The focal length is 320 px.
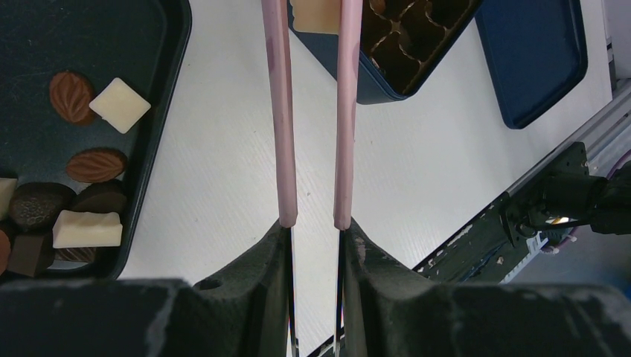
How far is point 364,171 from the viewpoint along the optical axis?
33.0cm

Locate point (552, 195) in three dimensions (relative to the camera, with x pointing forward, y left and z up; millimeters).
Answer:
(441, -321, -21)

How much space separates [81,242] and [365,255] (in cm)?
19.7

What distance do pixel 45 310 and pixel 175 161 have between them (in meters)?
0.237

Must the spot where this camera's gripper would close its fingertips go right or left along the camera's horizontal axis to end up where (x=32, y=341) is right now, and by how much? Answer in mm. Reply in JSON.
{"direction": "left", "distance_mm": 25}

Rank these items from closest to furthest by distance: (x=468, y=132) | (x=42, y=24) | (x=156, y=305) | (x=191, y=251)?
1. (x=156, y=305)
2. (x=42, y=24)
3. (x=191, y=251)
4. (x=468, y=132)

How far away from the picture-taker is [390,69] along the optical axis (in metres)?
0.276

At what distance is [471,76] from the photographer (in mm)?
380

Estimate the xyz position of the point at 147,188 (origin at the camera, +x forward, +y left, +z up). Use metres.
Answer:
(0.245, 0.132, -0.007)

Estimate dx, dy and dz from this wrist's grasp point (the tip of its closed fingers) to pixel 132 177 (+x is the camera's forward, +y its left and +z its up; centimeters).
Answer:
(7.7, 13.1, 2.0)

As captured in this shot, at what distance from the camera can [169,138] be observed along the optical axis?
0.247m

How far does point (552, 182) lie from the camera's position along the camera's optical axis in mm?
445

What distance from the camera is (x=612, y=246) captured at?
0.593m

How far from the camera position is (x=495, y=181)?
1.394ft

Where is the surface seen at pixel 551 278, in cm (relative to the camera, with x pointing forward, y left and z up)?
(51.6, -37.4, -16.0)

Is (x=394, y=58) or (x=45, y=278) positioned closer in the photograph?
(x=45, y=278)

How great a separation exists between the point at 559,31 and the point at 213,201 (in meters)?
0.505

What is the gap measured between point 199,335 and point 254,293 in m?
0.023

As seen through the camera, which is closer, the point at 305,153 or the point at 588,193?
the point at 305,153

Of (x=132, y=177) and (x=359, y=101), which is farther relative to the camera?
(x=359, y=101)

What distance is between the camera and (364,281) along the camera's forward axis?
73 millimetres

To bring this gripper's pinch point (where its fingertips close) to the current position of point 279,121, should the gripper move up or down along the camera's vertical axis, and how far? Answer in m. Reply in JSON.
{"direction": "up", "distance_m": 0.037}

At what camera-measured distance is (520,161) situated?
1.453 ft

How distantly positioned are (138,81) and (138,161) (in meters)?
0.059

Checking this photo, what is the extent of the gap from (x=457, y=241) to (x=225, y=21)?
0.355 meters

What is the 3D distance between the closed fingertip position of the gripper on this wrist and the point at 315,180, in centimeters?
15.9

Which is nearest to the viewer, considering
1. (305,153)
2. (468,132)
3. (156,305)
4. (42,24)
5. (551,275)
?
(156,305)
